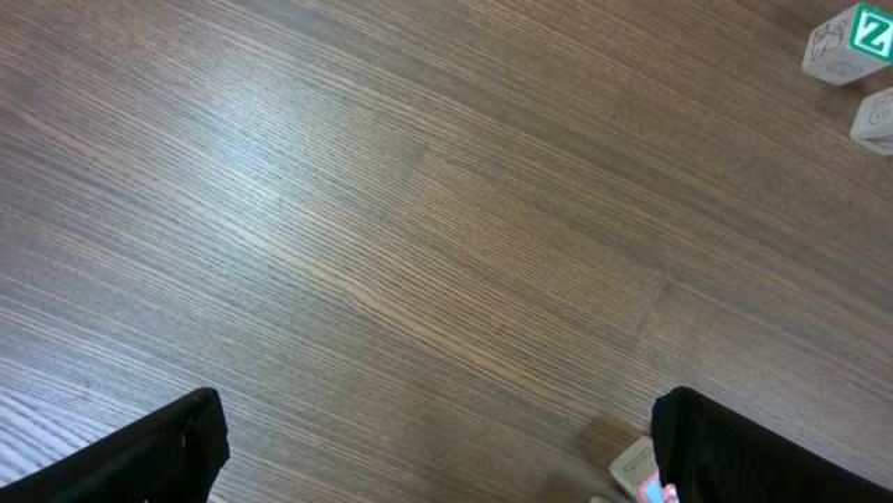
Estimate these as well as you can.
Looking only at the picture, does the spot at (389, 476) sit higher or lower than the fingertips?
Lower
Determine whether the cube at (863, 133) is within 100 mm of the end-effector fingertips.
No
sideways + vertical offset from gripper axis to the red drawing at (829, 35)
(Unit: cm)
right by 24 and up by 7
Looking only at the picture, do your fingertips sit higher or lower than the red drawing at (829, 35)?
Lower
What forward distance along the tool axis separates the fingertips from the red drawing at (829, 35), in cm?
24
